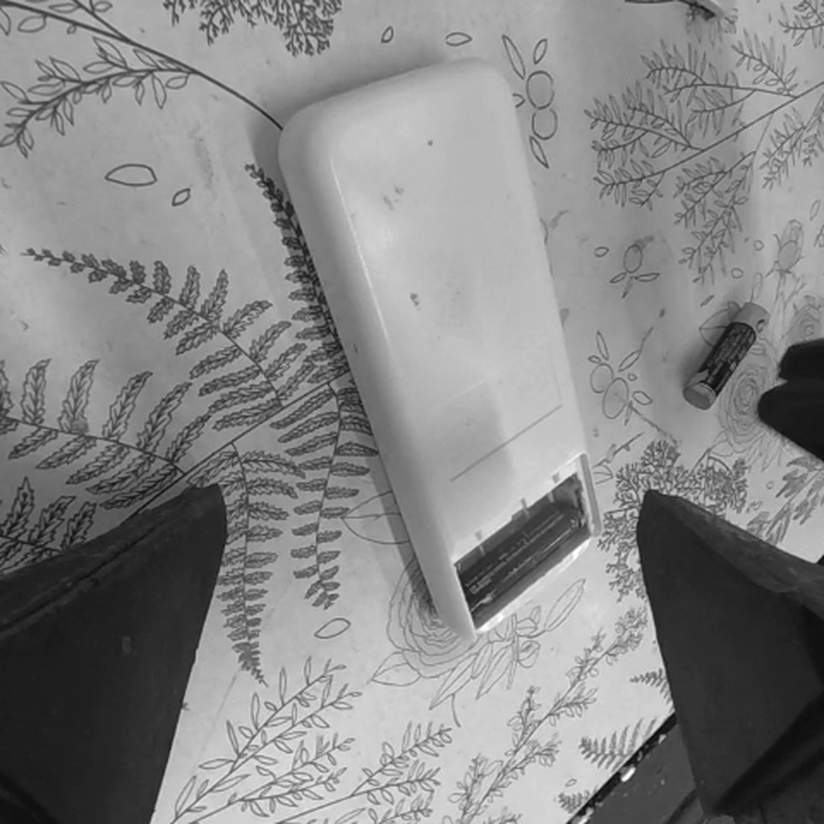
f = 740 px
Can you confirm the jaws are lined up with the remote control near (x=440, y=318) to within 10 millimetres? no
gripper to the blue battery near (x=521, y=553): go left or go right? For the blue battery near (x=521, y=553), it's right.
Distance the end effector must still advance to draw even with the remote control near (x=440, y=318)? 35 millimetres forward.
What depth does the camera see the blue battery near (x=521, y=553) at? Roughly 196 millimetres from the viewpoint.
